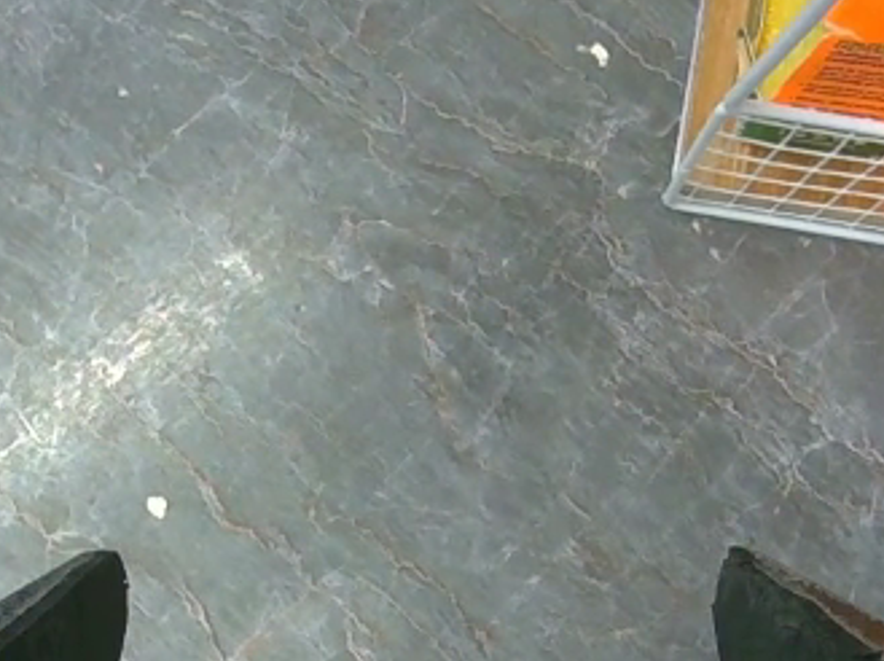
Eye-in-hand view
[INFO] the rack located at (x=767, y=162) approach depth from the gripper tips: 16 cm
[INFO] left or right from the gripper to the rack: Right
